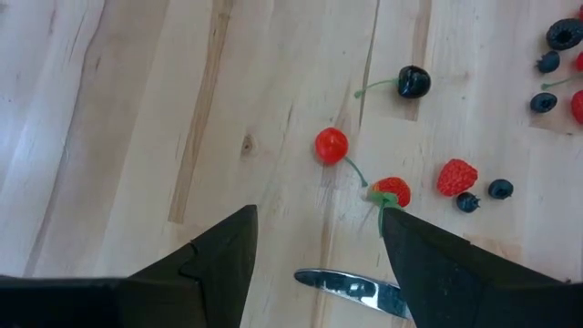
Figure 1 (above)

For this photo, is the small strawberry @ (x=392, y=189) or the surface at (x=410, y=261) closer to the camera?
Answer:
the surface at (x=410, y=261)
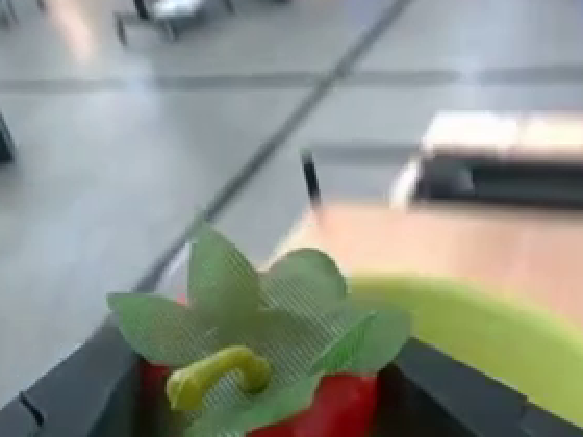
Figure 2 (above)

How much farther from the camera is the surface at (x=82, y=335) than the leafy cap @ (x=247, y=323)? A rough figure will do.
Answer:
approximately 187 cm
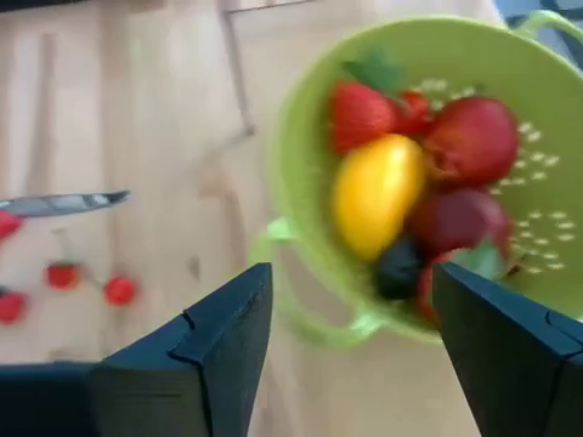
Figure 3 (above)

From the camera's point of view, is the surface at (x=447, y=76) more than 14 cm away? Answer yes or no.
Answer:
yes
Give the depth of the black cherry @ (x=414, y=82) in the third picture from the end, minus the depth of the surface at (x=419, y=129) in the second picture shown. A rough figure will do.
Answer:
-241 cm
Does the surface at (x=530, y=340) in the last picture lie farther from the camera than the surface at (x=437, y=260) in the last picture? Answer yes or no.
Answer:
no
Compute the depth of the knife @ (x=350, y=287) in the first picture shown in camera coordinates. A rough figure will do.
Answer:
approximately 21 cm
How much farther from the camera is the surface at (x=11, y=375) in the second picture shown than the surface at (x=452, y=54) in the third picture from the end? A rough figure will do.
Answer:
162 cm
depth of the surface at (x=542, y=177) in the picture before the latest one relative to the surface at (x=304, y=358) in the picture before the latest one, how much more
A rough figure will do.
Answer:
approximately 54 cm
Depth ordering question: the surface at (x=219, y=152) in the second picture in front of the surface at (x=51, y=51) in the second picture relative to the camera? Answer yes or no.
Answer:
yes
